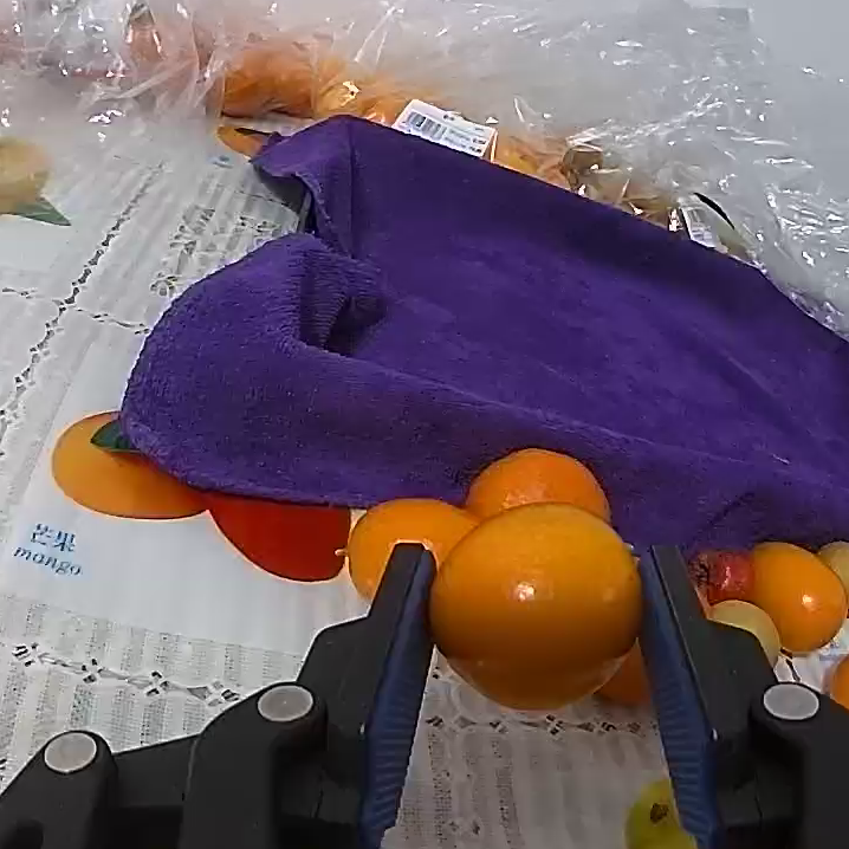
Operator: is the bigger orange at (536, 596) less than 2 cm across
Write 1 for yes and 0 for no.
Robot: 0
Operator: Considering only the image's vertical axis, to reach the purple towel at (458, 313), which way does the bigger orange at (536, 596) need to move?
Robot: Up
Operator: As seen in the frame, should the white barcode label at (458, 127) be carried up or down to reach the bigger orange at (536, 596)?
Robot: Down
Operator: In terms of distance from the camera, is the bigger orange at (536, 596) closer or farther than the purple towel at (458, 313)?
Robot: Closer
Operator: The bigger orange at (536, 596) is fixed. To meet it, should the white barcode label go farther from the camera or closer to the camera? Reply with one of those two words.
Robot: Closer
